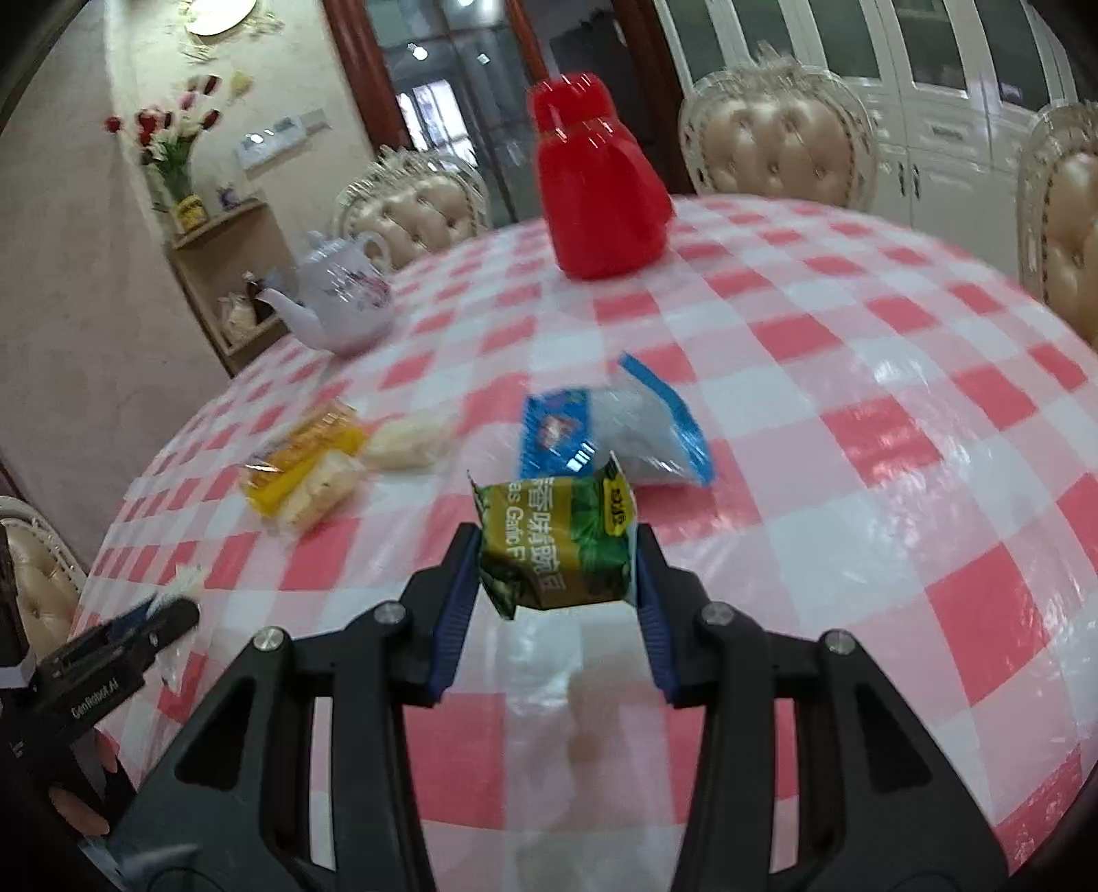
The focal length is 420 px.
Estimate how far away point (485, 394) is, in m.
0.312
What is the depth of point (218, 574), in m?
0.236
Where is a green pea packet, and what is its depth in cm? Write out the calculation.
Location: (558, 543)
Edge pixels: (480, 549), (636, 526)
Apparent size = √((636 − 480)² + (549 − 526)²) = 158 px
True size ≈ 4.2 cm
Depth = focal length × true size ÷ apparent size = 420 × 4.2 ÷ 158 = 11.2 cm
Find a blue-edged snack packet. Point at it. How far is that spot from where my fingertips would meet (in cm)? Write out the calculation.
Where the fingertips would meet: at (557, 544), depth ≈ 12.9 cm
Blue-edged snack packet: at (638, 419), depth ≈ 18.5 cm
Ahead = object depth − fingertip depth = 18.5 − 12.9 = 5.6 cm
Right of the fingertips ≈ 3.6 cm
Down from the fingertips ≈ -4.0 cm
Total distance = √(ahead² + right² + down²) = √(5.6² + 3.6² + (-4.0)²) = 7.8 cm
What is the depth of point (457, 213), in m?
1.163
